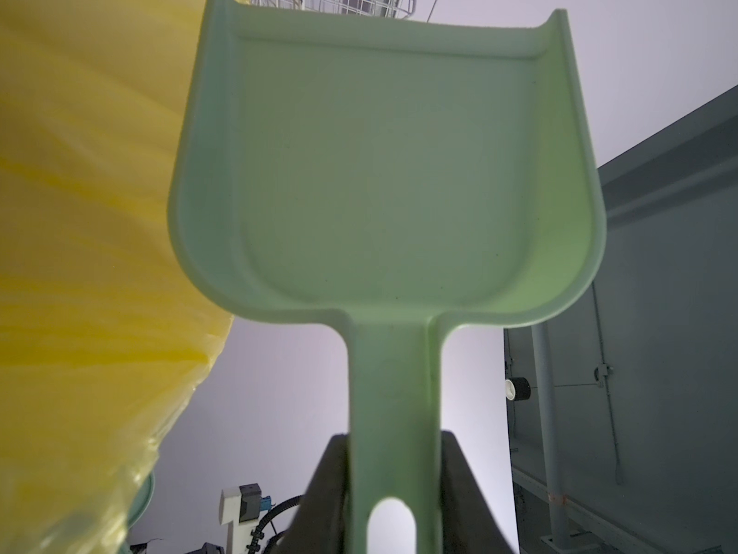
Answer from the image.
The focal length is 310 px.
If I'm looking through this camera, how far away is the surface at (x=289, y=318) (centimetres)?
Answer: 8.7 centimetres.
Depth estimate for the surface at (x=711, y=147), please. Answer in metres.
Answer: 1.878 metres.
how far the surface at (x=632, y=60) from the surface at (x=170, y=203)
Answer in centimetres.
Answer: 68.2 centimetres.
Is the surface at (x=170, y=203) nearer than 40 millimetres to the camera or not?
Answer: No.
